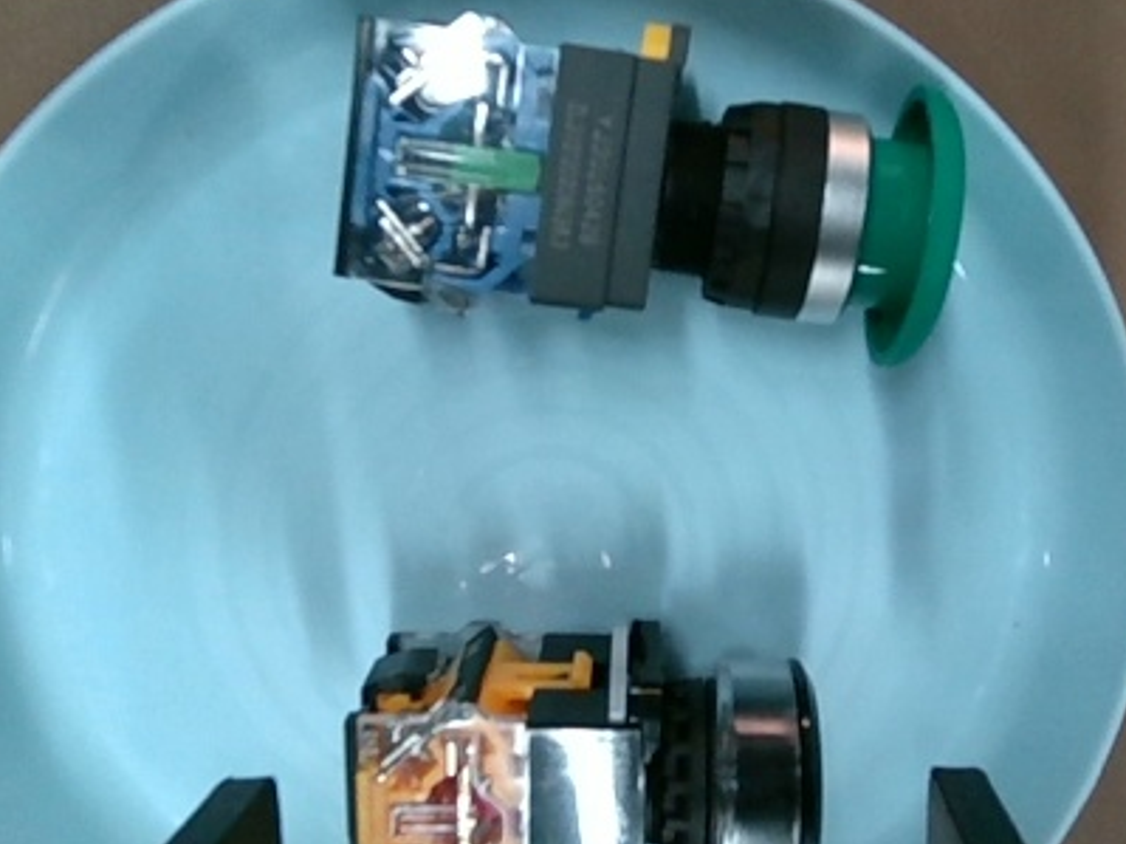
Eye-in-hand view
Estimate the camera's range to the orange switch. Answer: 6.0 in
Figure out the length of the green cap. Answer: 1.5 in
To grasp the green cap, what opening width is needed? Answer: 0.5 in
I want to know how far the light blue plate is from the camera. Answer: 6.1 in
